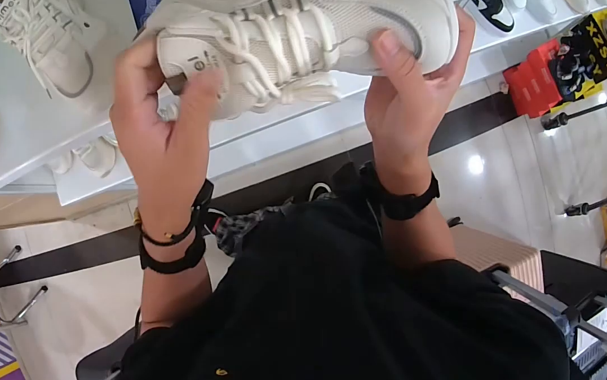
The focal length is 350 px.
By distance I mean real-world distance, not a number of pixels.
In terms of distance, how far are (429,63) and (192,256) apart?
270 mm

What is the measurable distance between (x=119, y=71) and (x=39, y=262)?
183.6cm

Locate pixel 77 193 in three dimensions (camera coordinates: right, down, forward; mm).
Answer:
(-581, 18, 763)

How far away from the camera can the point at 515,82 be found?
1263mm

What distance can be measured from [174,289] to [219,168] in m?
1.052

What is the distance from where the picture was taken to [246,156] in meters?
1.347

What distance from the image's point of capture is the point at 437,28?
0.189 meters

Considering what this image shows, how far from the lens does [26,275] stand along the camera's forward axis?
1.410 meters

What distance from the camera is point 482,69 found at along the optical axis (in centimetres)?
131.3

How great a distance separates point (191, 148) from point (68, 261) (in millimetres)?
1796

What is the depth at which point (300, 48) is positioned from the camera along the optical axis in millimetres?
201

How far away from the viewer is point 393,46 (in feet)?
0.656

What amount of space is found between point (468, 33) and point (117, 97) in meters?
0.254

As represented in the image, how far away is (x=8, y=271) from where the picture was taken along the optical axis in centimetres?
138.8

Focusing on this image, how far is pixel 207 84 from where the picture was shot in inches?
7.83

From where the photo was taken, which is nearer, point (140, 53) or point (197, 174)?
point (140, 53)

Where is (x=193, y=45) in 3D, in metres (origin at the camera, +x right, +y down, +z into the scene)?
(-0.063, -0.086, 0.186)

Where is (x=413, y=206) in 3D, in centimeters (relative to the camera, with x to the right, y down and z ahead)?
(11.1, 1.7, 33.7)

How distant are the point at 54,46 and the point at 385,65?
33.3 centimetres
